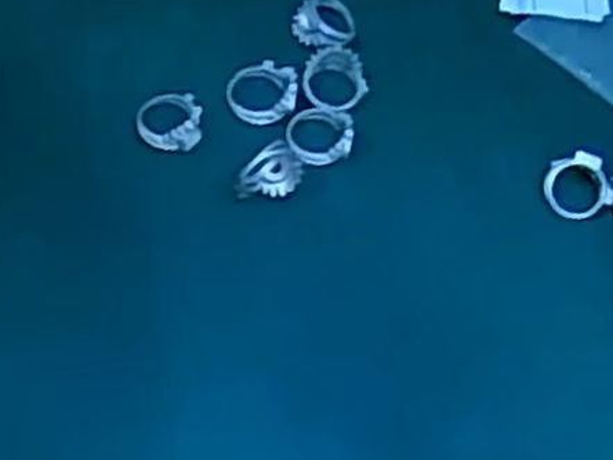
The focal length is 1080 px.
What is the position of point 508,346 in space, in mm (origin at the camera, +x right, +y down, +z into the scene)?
(62, 36, 337)

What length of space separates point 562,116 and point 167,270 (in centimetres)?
14.7

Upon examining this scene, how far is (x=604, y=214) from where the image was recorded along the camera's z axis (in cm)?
36.3

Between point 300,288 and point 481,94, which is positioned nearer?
point 300,288

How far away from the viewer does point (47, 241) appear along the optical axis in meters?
0.33

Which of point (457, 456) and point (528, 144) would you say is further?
point (528, 144)

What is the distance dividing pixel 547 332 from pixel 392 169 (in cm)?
7.2

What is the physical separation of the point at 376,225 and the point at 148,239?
0.241ft

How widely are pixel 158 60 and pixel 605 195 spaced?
0.510ft

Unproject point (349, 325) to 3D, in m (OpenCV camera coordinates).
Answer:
(0.013, 0.029, 0.331)

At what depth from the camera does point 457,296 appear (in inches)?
13.49

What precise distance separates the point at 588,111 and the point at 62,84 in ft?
0.59

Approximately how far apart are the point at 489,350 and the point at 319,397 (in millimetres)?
55

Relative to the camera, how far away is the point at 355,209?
0.35 m

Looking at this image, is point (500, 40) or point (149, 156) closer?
point (149, 156)

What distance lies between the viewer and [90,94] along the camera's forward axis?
1.168 ft

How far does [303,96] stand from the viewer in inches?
14.22

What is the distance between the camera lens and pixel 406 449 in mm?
318

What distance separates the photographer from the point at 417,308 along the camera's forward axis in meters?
0.34

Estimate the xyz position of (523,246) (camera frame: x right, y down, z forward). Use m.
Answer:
(0.070, 0.005, 0.355)

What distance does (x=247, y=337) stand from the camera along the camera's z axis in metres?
0.33
